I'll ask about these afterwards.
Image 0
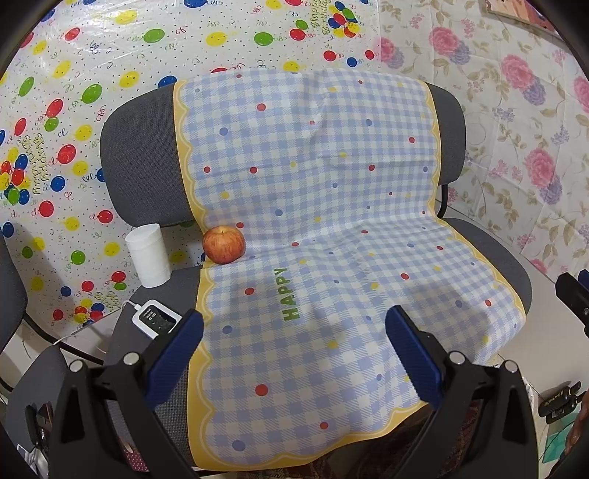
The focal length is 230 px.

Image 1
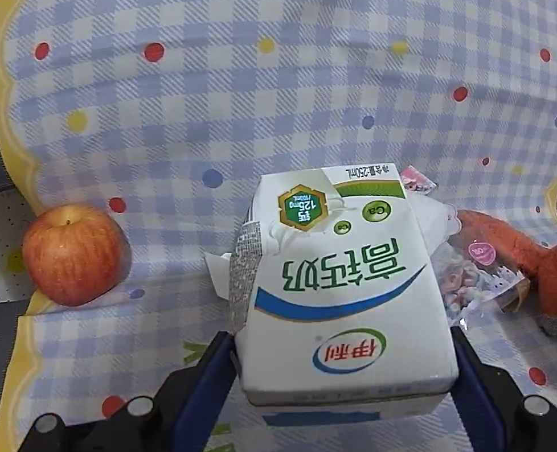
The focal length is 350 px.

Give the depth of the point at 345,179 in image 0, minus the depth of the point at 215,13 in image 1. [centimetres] 26.2 centimeters
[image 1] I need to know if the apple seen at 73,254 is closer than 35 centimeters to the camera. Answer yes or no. yes
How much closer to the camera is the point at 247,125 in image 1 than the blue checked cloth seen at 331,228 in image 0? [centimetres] 26.7 centimeters
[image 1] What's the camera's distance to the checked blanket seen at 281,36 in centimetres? 20.5 centimeters
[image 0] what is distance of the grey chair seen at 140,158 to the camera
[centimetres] 32.3 centimeters
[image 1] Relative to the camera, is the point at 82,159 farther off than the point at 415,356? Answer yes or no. yes
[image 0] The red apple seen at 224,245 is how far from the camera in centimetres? 40.1 centimeters
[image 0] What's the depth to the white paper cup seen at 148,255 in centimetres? 34.7 centimeters
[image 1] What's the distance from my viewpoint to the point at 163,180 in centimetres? 24.8 centimeters
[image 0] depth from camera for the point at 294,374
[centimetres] 24.3 centimeters
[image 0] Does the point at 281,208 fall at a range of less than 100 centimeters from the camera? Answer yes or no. yes
